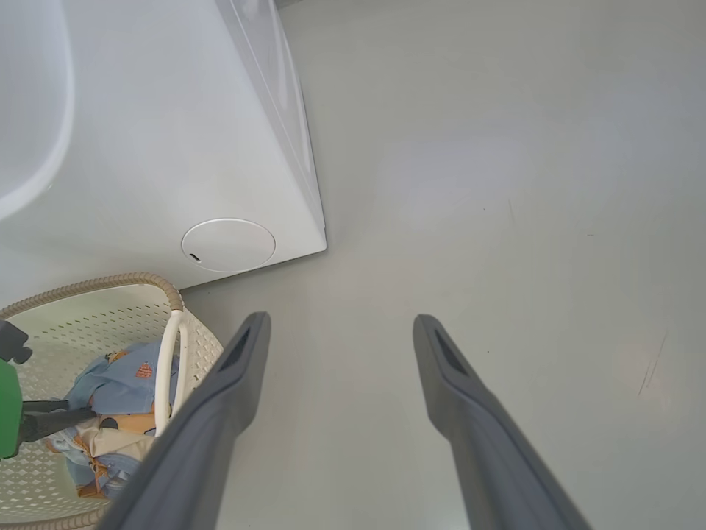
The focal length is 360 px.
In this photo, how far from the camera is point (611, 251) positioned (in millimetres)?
402

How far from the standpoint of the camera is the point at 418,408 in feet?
1.196

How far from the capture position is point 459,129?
52.7 centimetres

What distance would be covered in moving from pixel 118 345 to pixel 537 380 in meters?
0.491

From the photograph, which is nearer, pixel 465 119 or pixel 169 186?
pixel 169 186

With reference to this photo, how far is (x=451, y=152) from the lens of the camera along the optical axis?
510 millimetres

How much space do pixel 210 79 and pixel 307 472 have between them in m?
0.356

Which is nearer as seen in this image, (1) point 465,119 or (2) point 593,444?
(2) point 593,444

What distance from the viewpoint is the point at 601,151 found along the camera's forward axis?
18.22 inches

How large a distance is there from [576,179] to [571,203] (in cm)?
3.8

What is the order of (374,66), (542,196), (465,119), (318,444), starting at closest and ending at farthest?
(318,444) < (542,196) < (465,119) < (374,66)

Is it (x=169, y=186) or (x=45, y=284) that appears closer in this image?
(x=169, y=186)

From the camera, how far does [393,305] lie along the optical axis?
0.421 meters

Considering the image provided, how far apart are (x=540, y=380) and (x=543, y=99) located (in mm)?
394

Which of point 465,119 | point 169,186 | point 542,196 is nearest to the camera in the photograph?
point 169,186

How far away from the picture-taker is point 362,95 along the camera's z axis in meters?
0.606

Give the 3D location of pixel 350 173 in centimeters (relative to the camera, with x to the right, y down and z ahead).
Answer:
(-0.5, -13.4, 52.8)

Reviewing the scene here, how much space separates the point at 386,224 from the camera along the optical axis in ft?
1.557

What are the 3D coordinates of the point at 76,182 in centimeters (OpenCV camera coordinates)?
(-23.7, -7.1, 29.0)

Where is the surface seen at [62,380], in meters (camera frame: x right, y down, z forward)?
(-0.367, 0.146, 0.425)

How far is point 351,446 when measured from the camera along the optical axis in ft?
1.179

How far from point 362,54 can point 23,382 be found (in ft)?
2.349

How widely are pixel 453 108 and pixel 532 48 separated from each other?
0.173 meters
